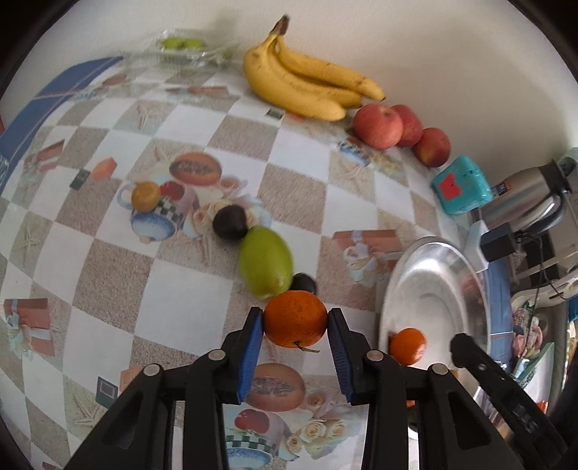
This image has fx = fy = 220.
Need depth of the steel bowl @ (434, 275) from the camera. About 24.6 centimetres.
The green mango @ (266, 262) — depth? I'd estimate 14.6 centimetres.
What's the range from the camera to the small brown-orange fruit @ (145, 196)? 14.3 centimetres, roughly.
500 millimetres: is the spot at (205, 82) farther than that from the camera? no
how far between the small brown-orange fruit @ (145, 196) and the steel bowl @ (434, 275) Somewhere around 32.5 centimetres.
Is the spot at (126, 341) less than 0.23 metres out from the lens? yes
